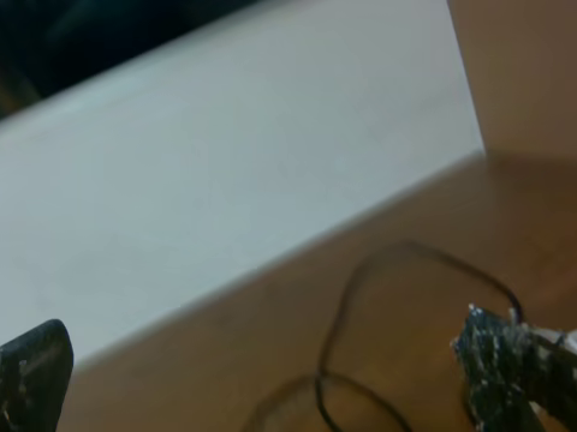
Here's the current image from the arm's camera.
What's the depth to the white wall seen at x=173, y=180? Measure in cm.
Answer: 56.9 centimeters
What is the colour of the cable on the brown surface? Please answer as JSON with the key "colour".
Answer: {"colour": "black"}
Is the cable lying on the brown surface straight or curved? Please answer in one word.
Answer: Curved
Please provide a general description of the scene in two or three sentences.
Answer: The photograph shows a cable lying on a brown surface beside an upright white panel, with the view tilted and somewhat blurred. Parts of the gripper, with a dark, speckled appearance, are visible near the lower left and lower right edges.
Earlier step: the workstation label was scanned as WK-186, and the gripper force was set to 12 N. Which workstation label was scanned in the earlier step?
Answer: The workstation label scanned in the earlier step was WK-186.
